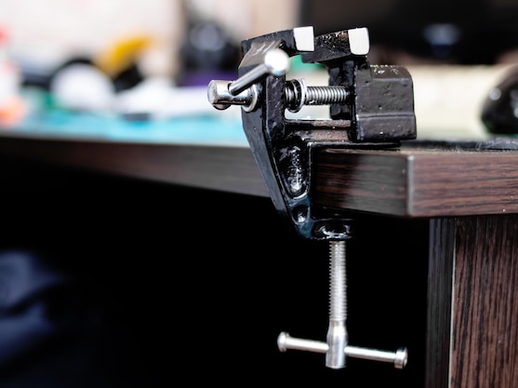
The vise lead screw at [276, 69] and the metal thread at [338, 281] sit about 0.099 meters from each other.
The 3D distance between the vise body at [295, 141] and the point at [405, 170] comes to 0.064 meters.
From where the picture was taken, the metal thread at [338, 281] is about 0.416 meters away.
